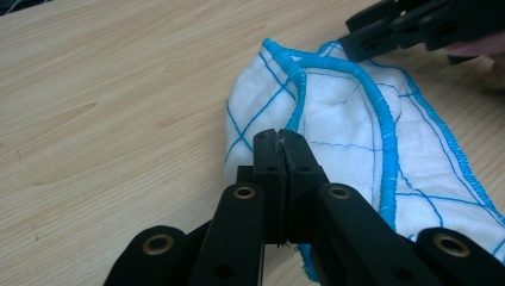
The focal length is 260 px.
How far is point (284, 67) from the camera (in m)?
0.165
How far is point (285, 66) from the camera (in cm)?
16.6
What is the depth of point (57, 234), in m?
0.158
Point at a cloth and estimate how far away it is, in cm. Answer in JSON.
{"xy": [382, 143], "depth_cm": 15.1}
